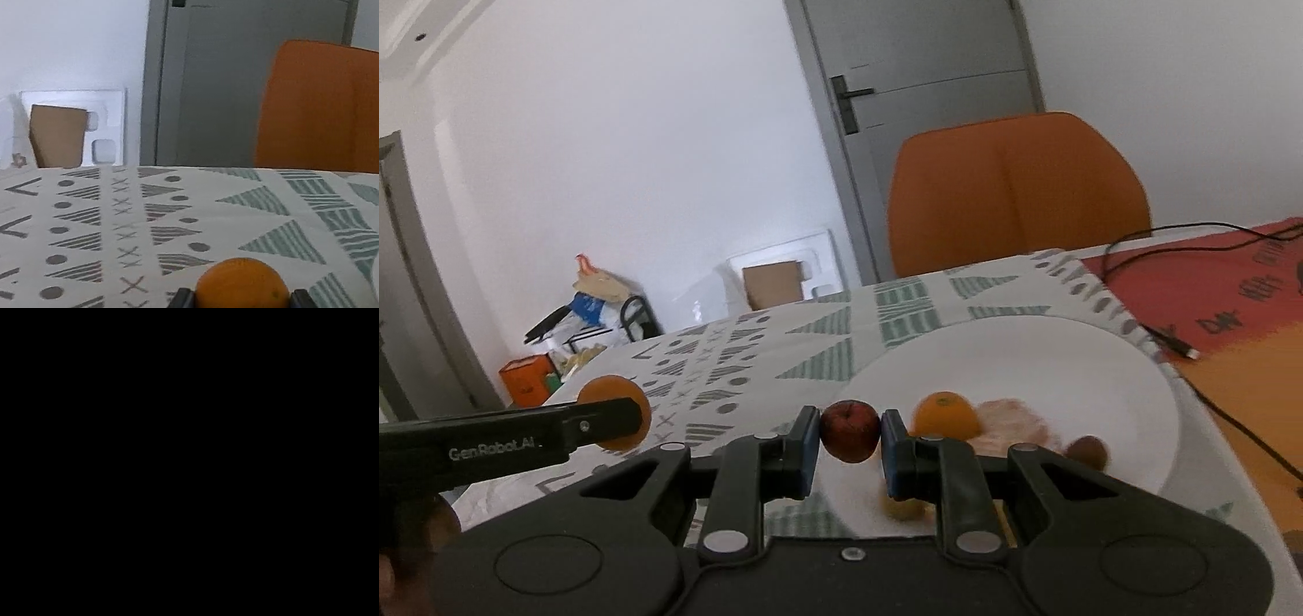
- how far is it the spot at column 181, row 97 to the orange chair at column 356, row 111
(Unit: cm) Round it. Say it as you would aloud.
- ninety-nine centimetres
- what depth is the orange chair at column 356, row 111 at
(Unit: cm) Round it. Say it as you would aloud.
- seventy-nine centimetres
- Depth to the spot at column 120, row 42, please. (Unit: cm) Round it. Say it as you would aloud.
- one hundred fifty-eight centimetres
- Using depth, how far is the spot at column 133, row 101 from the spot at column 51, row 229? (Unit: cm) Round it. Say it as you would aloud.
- one hundred thirty-five centimetres
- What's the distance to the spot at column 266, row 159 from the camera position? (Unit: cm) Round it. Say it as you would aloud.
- sixty-eight centimetres
